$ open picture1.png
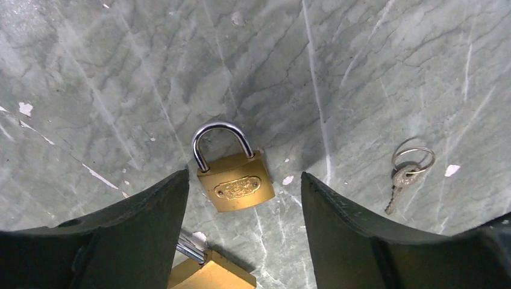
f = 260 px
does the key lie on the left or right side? right
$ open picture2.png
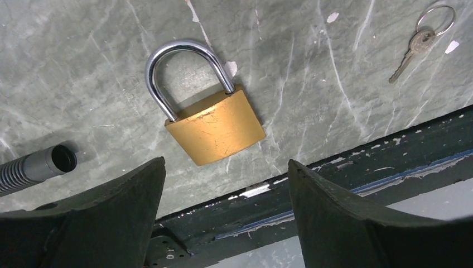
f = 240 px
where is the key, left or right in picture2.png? right
